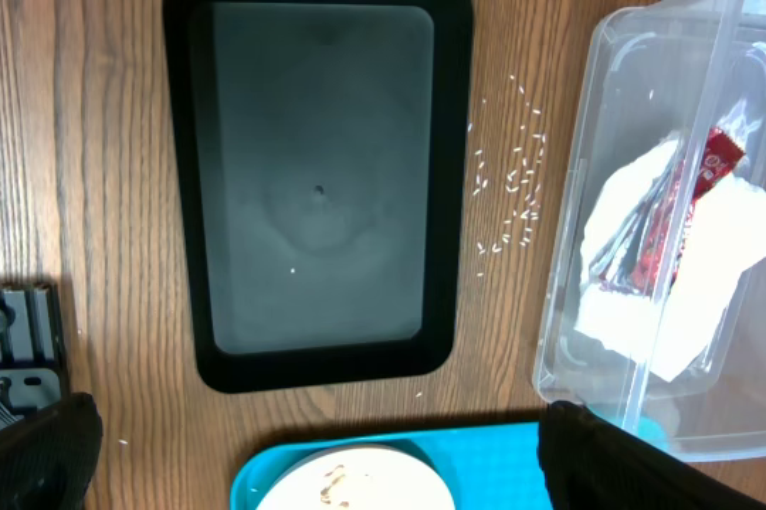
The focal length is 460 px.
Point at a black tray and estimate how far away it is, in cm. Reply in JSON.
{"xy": [318, 87], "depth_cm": 31.6}
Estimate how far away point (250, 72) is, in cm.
30.6
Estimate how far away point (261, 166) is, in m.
0.32
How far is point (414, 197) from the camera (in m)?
0.35
